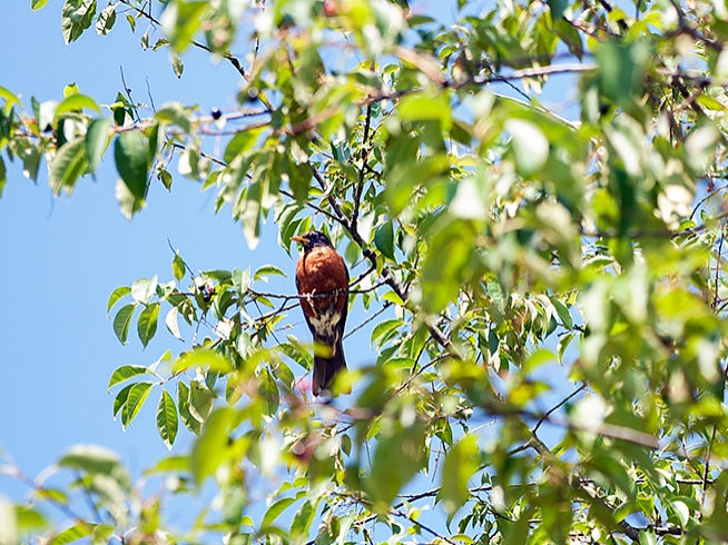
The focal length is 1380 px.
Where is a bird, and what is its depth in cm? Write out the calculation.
Pixel: (323, 303)
Edge pixels: (317, 231), (326, 388)
Size in the image = √((326 - 317)² + (388 - 231)²) = 157 px
Real size ≈ 23.0 cm
Depth = focal length · real size / size in the image = 1380 · 23.0 / 157 = 202.2 cm
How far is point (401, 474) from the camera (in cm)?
103.2
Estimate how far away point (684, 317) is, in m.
1.01
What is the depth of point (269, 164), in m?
1.15
